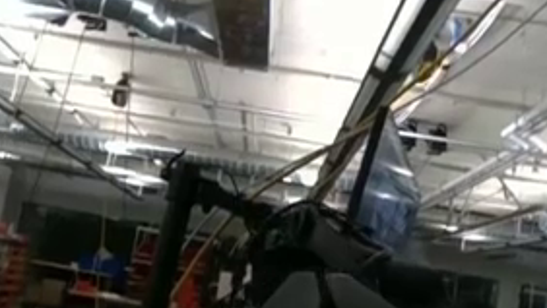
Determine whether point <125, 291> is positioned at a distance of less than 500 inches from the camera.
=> yep
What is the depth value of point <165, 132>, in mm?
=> 5551 millimeters
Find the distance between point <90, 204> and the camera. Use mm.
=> 5549 millimeters
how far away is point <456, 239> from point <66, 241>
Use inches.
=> 133.1 inches
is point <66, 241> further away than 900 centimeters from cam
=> nope
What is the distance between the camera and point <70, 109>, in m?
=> 5.383 meters
